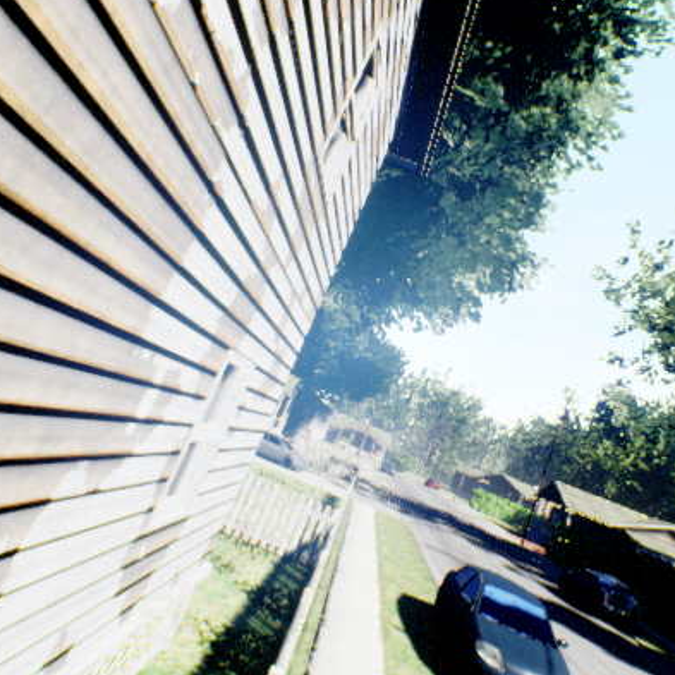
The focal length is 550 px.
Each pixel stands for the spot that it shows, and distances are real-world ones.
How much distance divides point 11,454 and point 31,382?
339mm

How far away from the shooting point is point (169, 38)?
2.38 metres

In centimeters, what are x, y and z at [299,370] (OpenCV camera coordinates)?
(-394, 374, 6414)

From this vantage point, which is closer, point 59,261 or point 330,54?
point 59,261

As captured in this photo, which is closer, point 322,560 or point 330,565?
point 322,560

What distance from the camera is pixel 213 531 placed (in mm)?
7131

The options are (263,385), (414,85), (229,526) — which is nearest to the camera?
(263,385)

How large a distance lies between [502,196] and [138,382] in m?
12.4

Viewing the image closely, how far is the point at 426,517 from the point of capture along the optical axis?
119 ft

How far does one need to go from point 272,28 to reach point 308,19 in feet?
1.85

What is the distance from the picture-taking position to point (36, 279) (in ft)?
7.30

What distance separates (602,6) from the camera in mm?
14454

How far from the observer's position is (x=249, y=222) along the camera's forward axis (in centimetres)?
410

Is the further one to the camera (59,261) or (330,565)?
(330,565)

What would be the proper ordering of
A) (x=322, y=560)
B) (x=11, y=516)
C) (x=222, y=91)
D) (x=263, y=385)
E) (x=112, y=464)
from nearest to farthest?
(x=11, y=516)
(x=222, y=91)
(x=112, y=464)
(x=263, y=385)
(x=322, y=560)

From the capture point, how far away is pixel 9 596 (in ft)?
9.80

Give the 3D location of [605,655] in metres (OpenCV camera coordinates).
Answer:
(8.12, 9.58, 15.78)

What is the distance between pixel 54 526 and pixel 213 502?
3.48 m

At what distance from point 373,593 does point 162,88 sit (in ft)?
41.4

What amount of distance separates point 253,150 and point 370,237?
13.9 meters

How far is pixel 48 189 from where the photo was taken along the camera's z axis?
2.10 metres

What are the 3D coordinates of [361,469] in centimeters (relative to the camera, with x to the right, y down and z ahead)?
(302, 1468, 6122)

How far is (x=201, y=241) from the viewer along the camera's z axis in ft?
11.3
